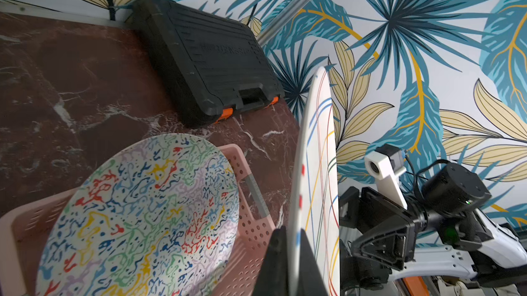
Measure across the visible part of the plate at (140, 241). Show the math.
True span ≈ 24.7 cm
Edges: (57, 220), (238, 220)
Span in pixels = 238 − 57 = 181 px
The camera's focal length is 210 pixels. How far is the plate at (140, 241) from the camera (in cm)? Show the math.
Depth = focal length × true span / span in pixels = 210 × 24.7 / 181 = 28.7 cm
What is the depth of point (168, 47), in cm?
41.9
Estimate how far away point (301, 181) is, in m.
0.091
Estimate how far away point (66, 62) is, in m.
0.334
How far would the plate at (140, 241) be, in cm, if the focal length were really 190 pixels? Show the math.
Depth = focal length × true span / span in pixels = 190 × 24.7 / 181 = 25.9 cm
